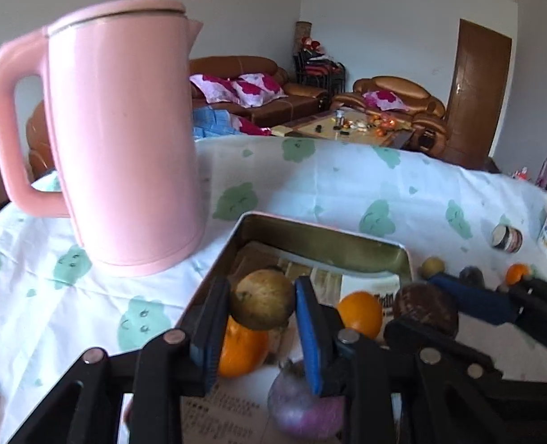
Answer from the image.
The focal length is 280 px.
[request] What's the range from the camera to the point at (453, 118)?
[reply] 324.7 cm
[request] what is distance of the point at (301, 408) to the camera
[reply] 11.2 cm
[request] Could you estimate how far the point at (423, 61) is from the camera?
[reply] 306.0 cm
[request] Which one's further back, the point at (108, 160) or the point at (180, 373)?
[reply] The point at (108, 160)
